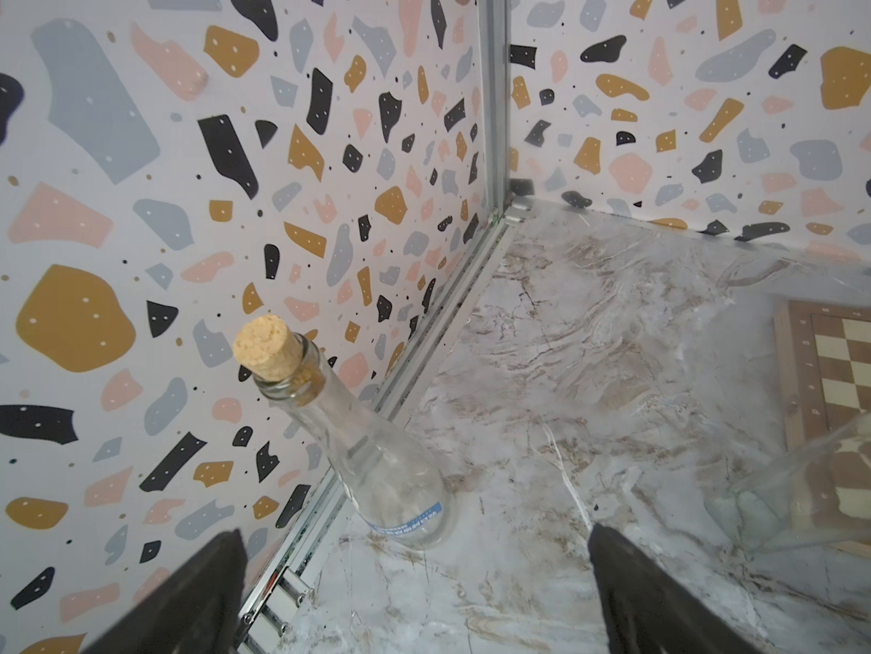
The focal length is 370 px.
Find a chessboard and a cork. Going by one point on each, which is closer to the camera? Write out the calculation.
Chessboard: at (839, 369), depth ~ 36.9 cm
Cork: at (269, 350), depth ~ 13.2 cm
Depths: 13.2 < 36.9
Closer: cork
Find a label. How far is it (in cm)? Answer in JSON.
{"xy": [432, 512], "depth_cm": 28.0}
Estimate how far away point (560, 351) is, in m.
0.475
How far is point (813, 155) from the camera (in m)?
0.418
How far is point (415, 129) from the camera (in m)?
0.441
